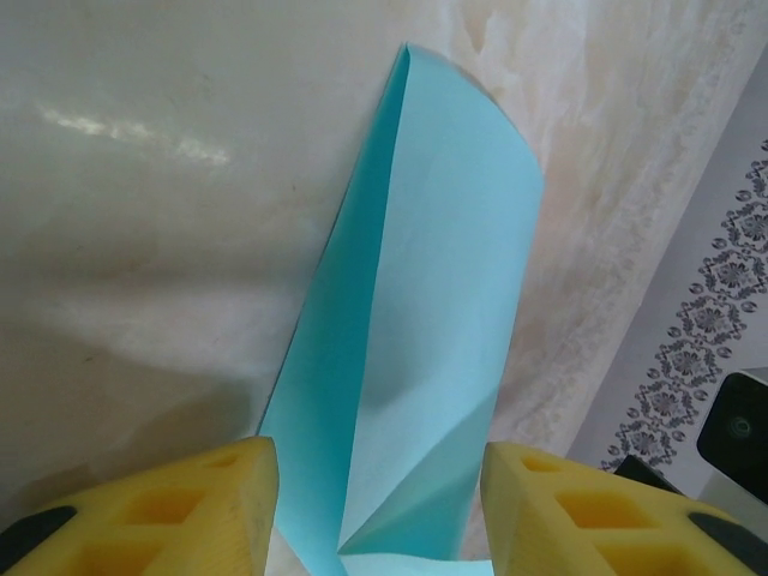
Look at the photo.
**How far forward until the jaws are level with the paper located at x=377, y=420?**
2.4 cm

